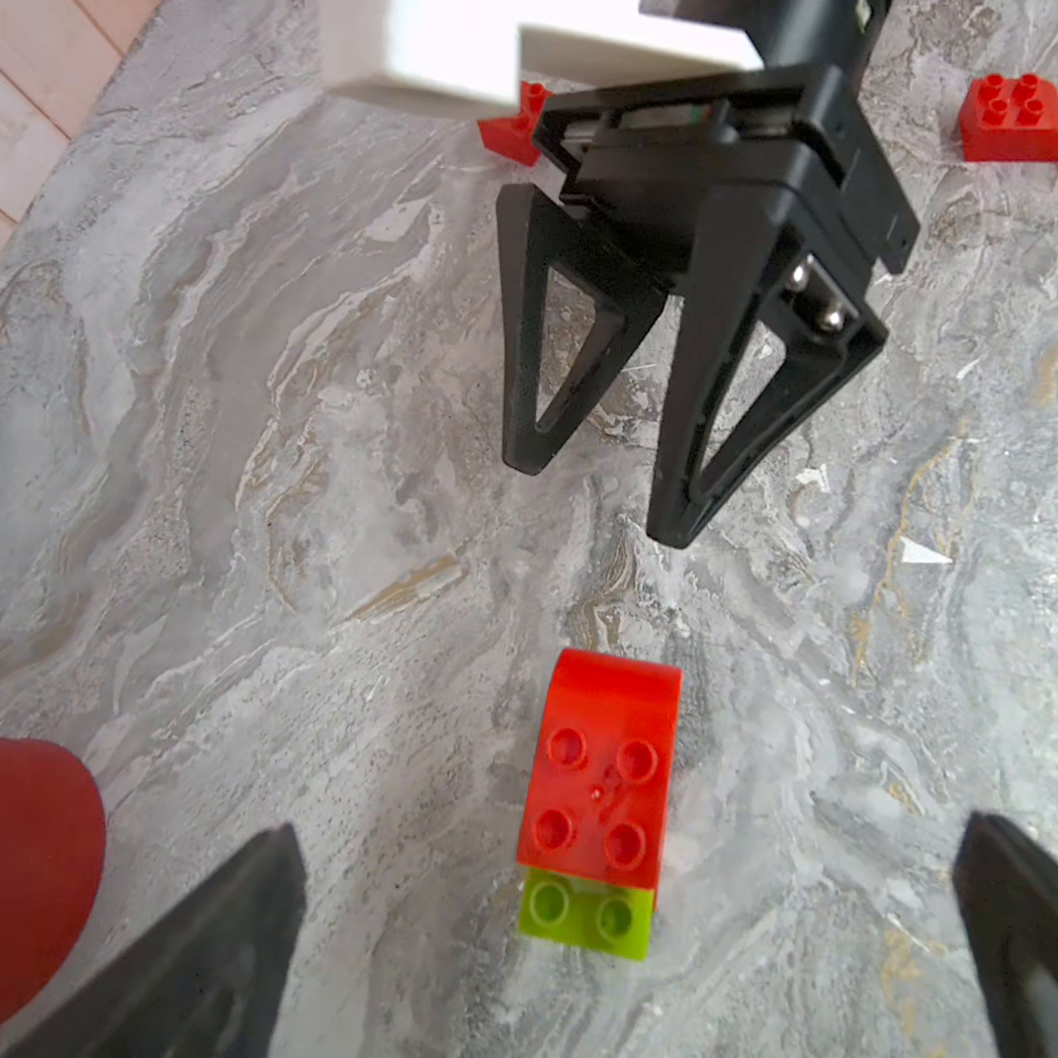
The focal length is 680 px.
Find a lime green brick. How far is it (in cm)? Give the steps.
Location: (578, 912)
Opposite edges: (521, 902), (649, 926)
Apparent span = √((649 - 521)² + (926 - 902)²) = 130 px
Real span ≈ 3.0 cm
Distance = focal length · real span / apparent span = 680 · 3.0 / 130 = 15.7 cm
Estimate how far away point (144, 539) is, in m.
0.294
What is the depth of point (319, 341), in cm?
32.6
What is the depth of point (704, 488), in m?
0.163
